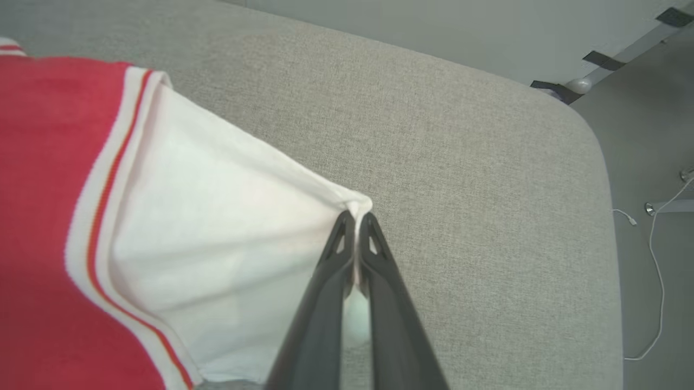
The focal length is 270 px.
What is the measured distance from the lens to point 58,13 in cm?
20.5

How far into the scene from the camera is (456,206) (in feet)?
0.708

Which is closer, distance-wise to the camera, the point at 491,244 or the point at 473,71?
the point at 491,244

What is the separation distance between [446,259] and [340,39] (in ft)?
0.719

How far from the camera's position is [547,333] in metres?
0.204

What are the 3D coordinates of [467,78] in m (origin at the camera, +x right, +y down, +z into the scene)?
(0.123, -0.116, 0.266)

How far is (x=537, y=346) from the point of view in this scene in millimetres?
200

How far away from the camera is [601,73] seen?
0.439 metres

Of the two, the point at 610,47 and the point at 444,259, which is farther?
the point at 610,47

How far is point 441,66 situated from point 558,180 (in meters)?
0.158

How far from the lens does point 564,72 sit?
455 millimetres

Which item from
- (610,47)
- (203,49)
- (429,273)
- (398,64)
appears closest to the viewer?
(429,273)

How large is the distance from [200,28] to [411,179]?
0.727 ft

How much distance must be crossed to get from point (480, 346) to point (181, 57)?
1.056ft

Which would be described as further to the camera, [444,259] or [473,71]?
[473,71]

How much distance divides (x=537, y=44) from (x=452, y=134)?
33.4 cm

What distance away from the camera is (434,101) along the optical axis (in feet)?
0.802

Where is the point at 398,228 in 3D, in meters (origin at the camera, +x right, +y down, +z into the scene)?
(0.040, 0.027, 0.200)

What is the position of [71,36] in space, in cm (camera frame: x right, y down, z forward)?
(-21.9, -12.5, 19.9)

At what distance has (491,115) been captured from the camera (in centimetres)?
25.5

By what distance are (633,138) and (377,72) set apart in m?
1.202

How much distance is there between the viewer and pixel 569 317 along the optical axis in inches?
8.37

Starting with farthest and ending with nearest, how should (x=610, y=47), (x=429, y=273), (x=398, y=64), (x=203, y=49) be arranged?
(x=610, y=47) > (x=398, y=64) > (x=203, y=49) > (x=429, y=273)
